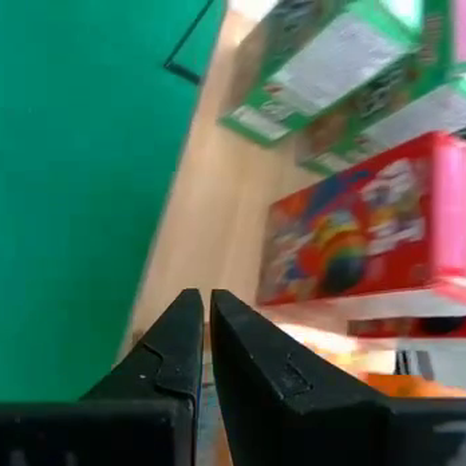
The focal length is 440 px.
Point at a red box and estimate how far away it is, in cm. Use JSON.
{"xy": [382, 243], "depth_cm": 19.6}
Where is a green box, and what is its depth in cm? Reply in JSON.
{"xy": [323, 44], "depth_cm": 20.9}
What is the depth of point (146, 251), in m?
0.411
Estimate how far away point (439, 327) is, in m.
0.237
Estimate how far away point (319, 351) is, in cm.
28.3
